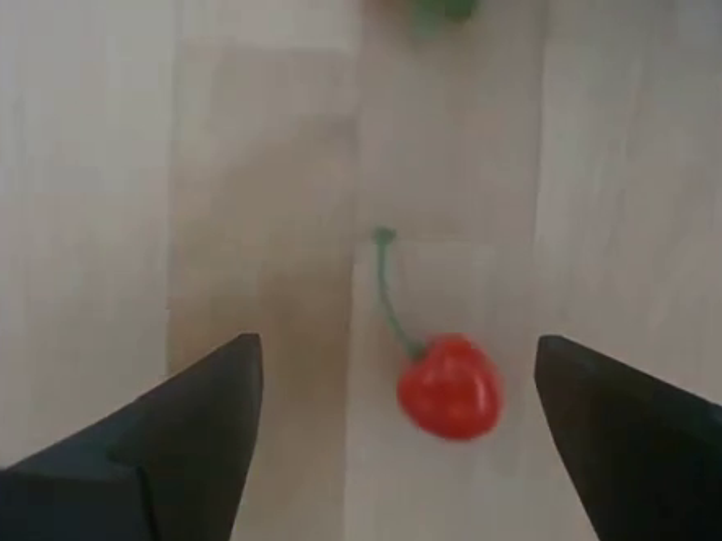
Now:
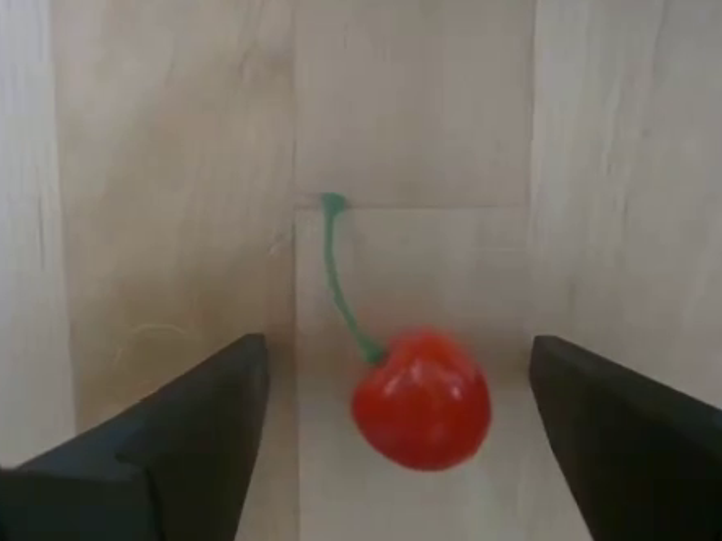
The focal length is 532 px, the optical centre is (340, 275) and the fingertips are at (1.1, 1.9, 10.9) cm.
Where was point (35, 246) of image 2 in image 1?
[148, 264]
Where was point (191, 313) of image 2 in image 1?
[269, 316]
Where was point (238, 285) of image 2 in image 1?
[307, 295]
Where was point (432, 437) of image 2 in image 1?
[459, 416]
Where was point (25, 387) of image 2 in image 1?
[130, 371]
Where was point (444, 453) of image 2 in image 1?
[468, 429]
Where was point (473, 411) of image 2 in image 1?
[491, 396]
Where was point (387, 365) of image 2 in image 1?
[425, 360]
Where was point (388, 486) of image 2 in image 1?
[422, 454]
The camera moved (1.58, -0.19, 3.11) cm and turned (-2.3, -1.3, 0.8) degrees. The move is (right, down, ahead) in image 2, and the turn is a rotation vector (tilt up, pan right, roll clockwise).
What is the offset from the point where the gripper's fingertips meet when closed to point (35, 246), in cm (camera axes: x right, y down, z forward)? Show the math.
Match in image 1: (148, 264)
Lens distortion: small
Corrected for the turn = (148, 264) rotated by (2.3, 1.3, -0.8) degrees = (161, 245)
Disparity in x = 161 - 35 = 126 px
Pixels from centre = 161 - 340 = -179 px
Depth = (focal length * move right - pixels from centre * move ahead) / disparity = (532 * 1.58 - (-179) * 3.11) / 126 = (840.56 - (-556.69)) / 126 = 1397.25 / 126 = 11.1 cm
Right of the camera = (x - centre x) * depth / focal length = (35 - 340) * 11.1 / 532 = -6.4 cm
Down from the camera = (y - centre y) * depth / focal length = (246 - 275) * 11.1 / 532 = -0.6 cm
From the fingertips = (right, down, depth) - fingertips = (-6.4, -0.6, 11.1) - (1.1, 1.9, 10.9) = (-7.5, -2.5, 0.2) cm
If I closed now, would that point be between the fingertips? no
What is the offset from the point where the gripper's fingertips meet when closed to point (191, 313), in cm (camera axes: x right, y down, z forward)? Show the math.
Match in image 1: (269, 316)
Lens distortion: small
Corrected for the turn = (269, 316) rotated by (2.3, 1.3, -0.8) degrees = (282, 295)
Disparity in x = 282 - 191 = 91 px
Pixels from centre = 282 - 340 = -58 px
Depth = (focal length * move right - pixels from centre * move ahead) / disparity = (532 * 1.58 - (-58) * 3.11) / 91 = (840.56 - (-180.38)) / 91 = 1020.94 / 91 = 11.2 cm
Right of the camera = (x - centre x) * depth / focal length = (191 - 340) * 11.2 / 532 = -3.1 cm
Down from the camera = (y - centre y) * depth / focal length = (313 - 275) * 11.2 / 532 = 0.8 cm
From the fingertips = (right, down, depth) - fingertips = (-3.1, 0.8, 11.2) - (1.1, 1.9, 10.9) = (-4.2, -1.1, 0.3) cm
If I closed now, would that point be between the fingertips? maybe
